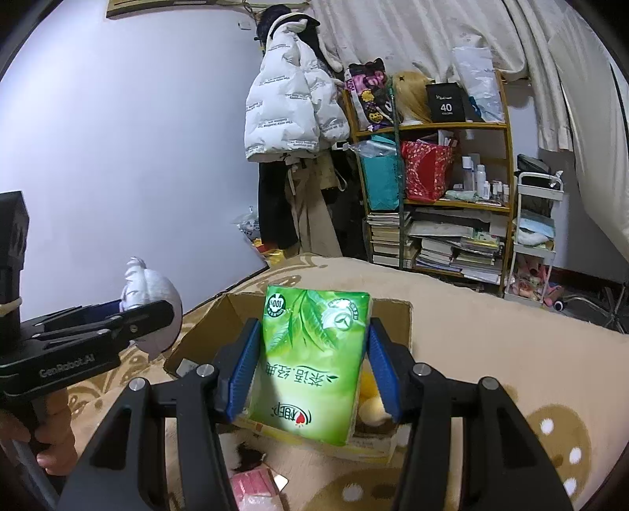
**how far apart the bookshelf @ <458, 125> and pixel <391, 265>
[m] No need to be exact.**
roughly 0.71 m

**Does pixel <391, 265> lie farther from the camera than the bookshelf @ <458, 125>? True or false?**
true

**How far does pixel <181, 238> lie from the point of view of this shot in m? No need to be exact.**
roughly 1.11 m

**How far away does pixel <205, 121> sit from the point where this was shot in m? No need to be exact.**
roughly 1.05 m

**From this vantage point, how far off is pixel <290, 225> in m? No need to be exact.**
roughly 1.20 m

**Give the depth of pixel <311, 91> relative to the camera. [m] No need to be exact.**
roughly 0.83 m

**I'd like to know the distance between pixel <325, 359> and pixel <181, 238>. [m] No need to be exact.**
roughly 1.23 m

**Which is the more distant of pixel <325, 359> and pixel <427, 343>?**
pixel <427, 343>

